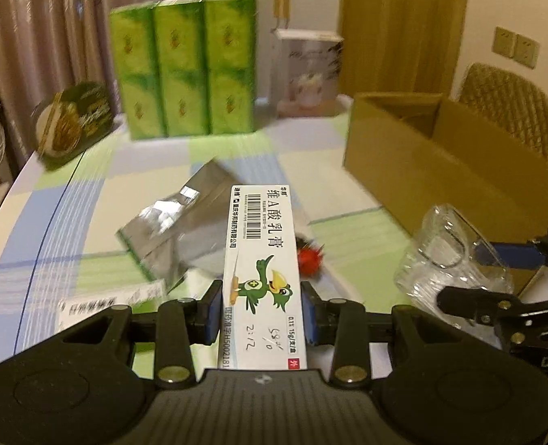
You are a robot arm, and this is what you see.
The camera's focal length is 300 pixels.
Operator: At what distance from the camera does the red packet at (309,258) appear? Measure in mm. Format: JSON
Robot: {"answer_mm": 301}
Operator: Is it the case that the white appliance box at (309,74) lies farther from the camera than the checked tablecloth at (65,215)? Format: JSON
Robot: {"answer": true}
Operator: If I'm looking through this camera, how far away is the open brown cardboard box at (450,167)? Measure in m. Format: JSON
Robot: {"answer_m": 0.268}
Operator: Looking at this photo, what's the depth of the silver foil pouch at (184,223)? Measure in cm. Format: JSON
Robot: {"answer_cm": 30.0}
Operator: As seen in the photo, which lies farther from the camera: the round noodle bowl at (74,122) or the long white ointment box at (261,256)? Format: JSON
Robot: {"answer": "round noodle bowl"}
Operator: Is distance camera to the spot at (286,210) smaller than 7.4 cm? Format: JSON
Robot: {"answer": false}
